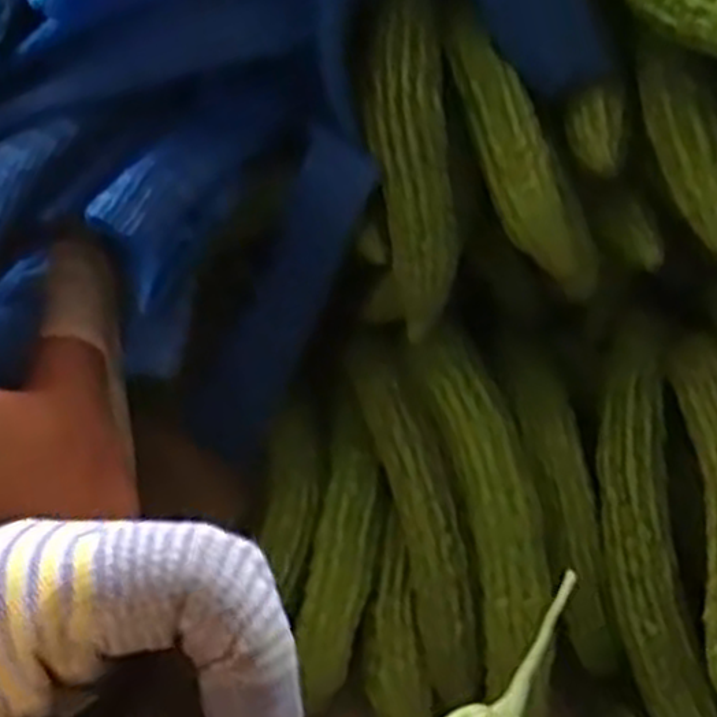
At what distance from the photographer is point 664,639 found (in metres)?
0.595

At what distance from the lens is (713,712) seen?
1.912 feet

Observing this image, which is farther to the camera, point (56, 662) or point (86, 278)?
point (86, 278)

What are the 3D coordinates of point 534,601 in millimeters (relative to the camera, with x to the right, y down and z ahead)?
(98, 136, 585)

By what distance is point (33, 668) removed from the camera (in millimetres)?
196

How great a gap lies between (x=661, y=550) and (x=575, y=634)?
0.296 ft

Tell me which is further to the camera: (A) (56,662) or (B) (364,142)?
(B) (364,142)

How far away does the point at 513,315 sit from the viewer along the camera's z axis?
70.1 centimetres

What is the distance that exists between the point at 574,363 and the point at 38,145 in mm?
377

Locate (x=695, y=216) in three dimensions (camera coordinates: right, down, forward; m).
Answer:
(0.187, -0.078, 0.588)

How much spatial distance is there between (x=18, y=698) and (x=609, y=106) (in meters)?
0.530

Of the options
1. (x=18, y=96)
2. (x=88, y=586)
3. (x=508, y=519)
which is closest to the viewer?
(x=88, y=586)

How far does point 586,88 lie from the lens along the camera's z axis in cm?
64.1

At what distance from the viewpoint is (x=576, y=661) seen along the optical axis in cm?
66.1

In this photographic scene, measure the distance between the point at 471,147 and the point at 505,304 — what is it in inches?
4.42

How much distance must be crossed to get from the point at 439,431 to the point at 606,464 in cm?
10.2

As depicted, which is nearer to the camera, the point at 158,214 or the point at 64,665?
the point at 64,665

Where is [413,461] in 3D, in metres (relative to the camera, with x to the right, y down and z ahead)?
(0.035, 0.065, 0.656)

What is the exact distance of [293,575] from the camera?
0.646 meters

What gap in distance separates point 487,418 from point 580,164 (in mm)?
159

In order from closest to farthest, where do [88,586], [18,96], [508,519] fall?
[88,586] → [508,519] → [18,96]

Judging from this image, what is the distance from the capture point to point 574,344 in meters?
0.711

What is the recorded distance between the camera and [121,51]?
654 millimetres
